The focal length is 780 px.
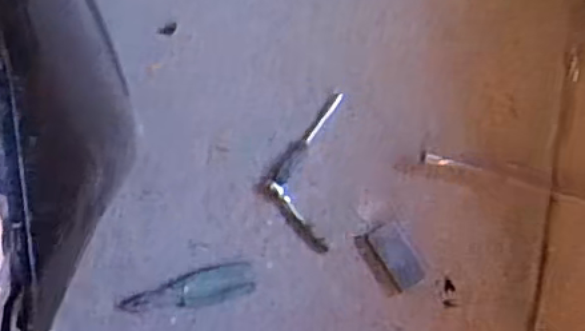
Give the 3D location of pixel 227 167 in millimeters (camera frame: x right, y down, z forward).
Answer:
(-107, 3, 1274)

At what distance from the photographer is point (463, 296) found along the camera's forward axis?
1.30 meters

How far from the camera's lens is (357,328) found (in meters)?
1.27

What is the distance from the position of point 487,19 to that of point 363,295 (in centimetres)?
53.7

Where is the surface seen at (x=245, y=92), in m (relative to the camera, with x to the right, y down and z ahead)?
(-0.078, -0.122, 1.307)

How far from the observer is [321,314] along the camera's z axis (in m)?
1.27

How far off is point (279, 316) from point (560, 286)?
0.47m

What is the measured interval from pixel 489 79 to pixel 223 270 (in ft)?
1.89

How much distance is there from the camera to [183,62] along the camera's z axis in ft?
4.31

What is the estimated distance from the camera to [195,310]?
124.2 centimetres

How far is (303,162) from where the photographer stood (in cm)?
130.2

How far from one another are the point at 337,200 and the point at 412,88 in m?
0.24

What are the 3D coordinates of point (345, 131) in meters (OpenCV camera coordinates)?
(0.090, -0.057, 1.318)

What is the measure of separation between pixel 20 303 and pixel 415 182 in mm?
860

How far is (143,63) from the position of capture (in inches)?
52.14

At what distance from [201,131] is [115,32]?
24.4 centimetres

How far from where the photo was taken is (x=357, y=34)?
1360 millimetres

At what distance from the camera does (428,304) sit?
129.5 cm
